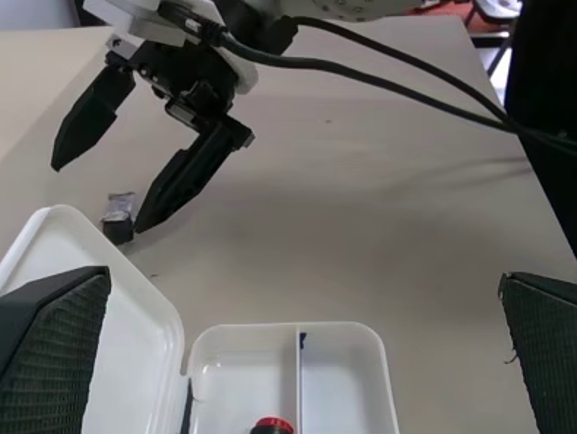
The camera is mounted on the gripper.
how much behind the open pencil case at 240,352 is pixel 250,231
8 cm
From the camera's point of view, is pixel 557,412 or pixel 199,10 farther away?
pixel 199,10
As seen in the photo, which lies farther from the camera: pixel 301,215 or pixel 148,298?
pixel 301,215
